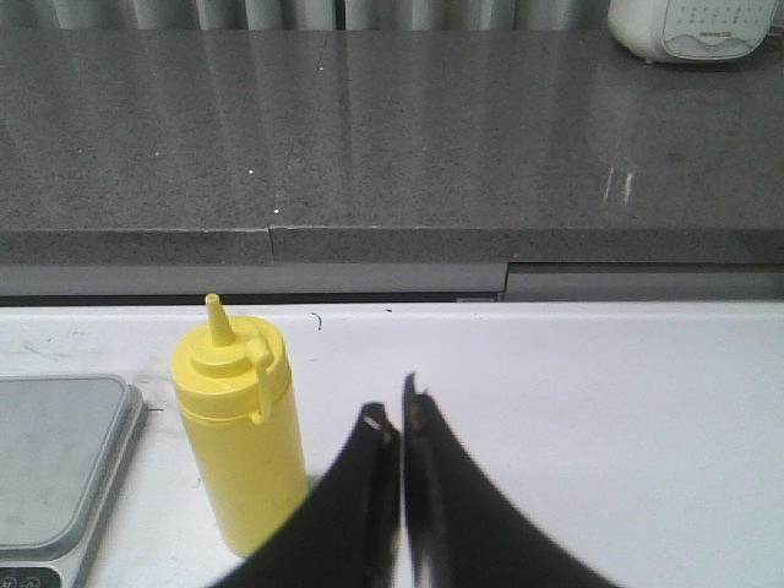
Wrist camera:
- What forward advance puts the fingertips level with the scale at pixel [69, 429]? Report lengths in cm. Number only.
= 26.8
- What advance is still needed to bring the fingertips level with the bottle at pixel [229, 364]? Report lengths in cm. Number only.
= 16.8
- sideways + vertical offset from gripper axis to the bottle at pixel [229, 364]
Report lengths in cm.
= left 8.3 / down 7.4
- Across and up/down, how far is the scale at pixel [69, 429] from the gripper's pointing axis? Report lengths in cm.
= left 23.2 / down 18.0
